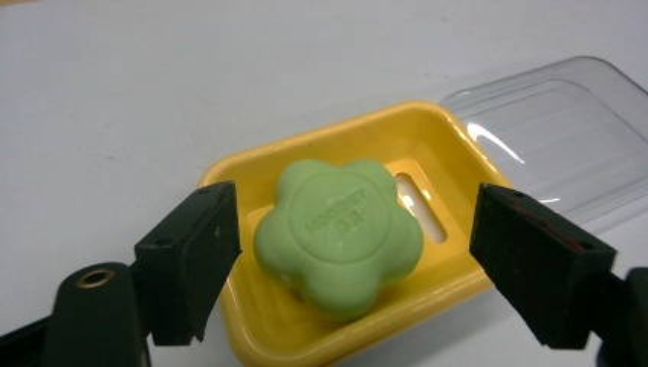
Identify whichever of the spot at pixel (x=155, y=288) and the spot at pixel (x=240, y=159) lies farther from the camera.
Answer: spot at pixel (x=240, y=159)
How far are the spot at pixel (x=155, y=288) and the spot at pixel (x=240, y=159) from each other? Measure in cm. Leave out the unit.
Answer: 17.2
